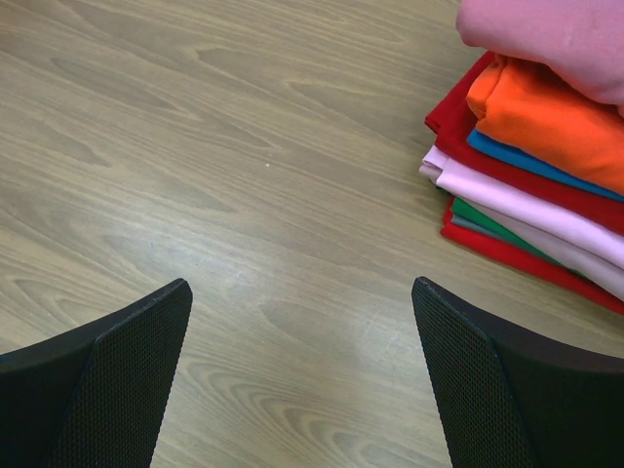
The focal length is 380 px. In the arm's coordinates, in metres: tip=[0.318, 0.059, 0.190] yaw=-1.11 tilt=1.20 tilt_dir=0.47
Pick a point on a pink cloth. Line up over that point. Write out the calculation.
Pink cloth: at (575, 36)
Where the gripper would land: (312, 328)
Gap right in the image ≈ 0.142 m
Gap up in the image ≈ 0.129 m
Image right, in the arm's axes = (cos(yaw), sin(yaw)) = (cos(-1.11), sin(-1.11)) = (0.445, -0.896)
Image up, in the arm's axes = (-sin(yaw), cos(yaw)) = (0.896, 0.445)
Move = gap right · image right + gap up · image up = 0.142 · (0.445, -0.896) + 0.129 · (0.896, 0.445) = (0.179, -0.070) m
Target = tip + move = (0.318, 0.059) + (0.179, -0.070) = (0.497, -0.011) m
Length of the move = √(0.179² + (-0.070)²) = 0.192 m
Lined up before moving (within 0.02 m)? 0.192 ≥ 0.02, so no
